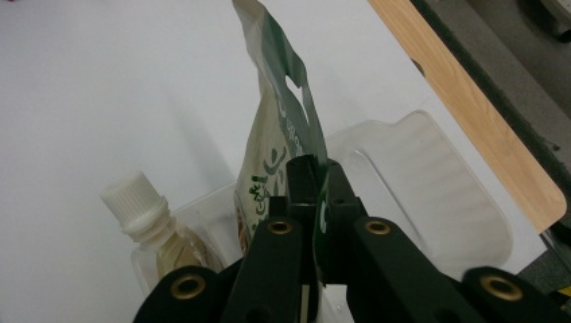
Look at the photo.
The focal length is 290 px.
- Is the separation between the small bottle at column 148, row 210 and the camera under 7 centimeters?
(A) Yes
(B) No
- (B) No
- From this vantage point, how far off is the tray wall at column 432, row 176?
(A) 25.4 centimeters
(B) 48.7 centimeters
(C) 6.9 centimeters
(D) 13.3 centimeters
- (A) 25.4 centimeters
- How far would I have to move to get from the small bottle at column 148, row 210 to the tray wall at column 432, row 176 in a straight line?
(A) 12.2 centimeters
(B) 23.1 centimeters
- (B) 23.1 centimeters
